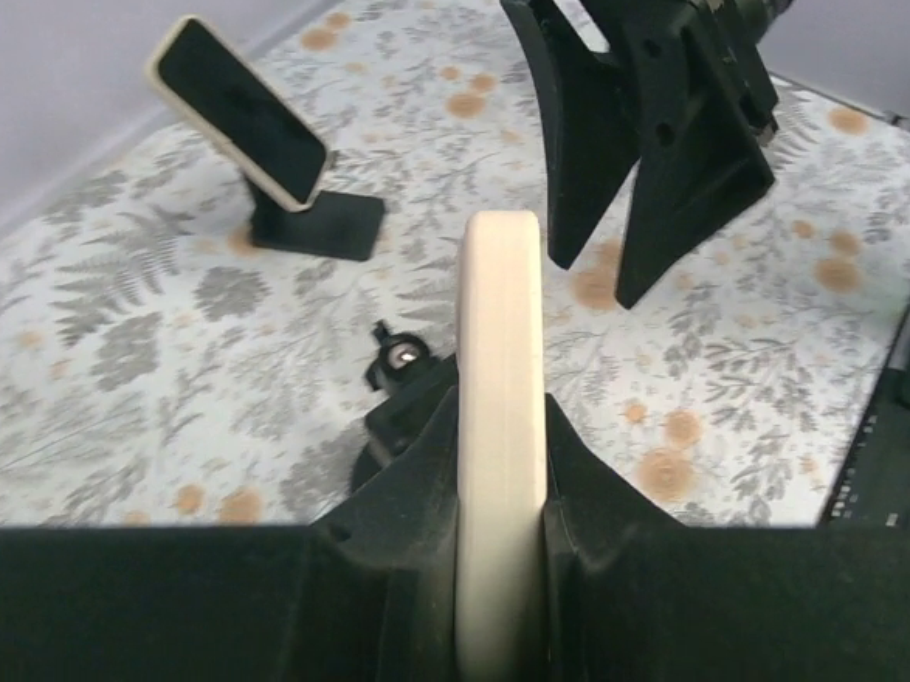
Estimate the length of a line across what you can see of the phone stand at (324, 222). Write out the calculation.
Real span ≈ 11.2 cm
Endpoints: (253, 212), (378, 231)
Span in the image = sqrt((378 - 253)^2 + (231 - 212)^2) = 126 px
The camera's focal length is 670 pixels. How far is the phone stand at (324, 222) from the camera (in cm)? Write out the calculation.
Depth = focal length * real span / span in the image = 670 * 11.2 / 126 = 59.6 cm
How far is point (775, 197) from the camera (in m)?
0.653
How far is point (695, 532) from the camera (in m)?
0.034
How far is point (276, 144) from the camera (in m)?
0.522
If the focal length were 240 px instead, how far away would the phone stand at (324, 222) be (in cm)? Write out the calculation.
Depth = focal length * real span / span in the image = 240 * 11.2 / 126 = 21.3 cm
